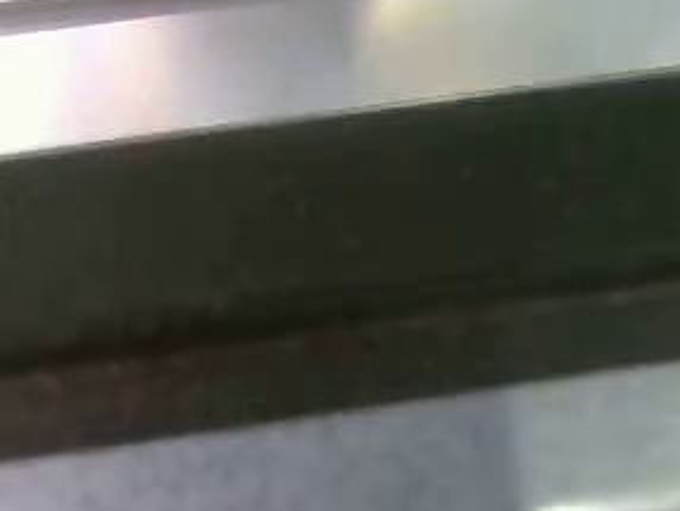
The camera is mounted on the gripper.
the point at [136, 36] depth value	23.4 cm
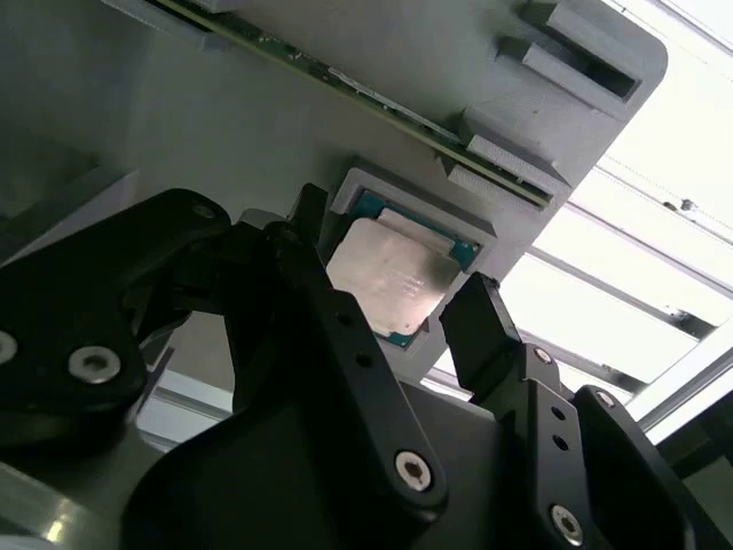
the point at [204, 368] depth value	21.3 cm
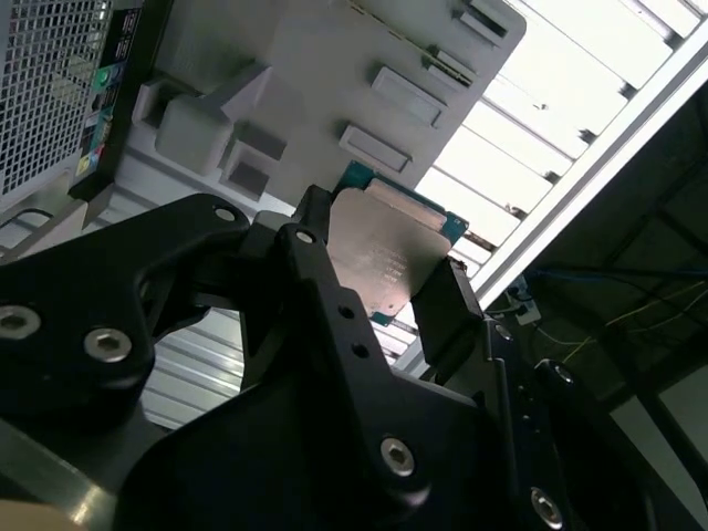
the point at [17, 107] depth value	21.4 cm
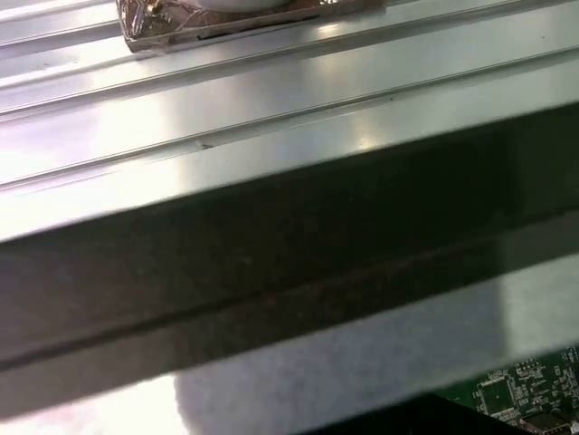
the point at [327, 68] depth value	21.9 cm
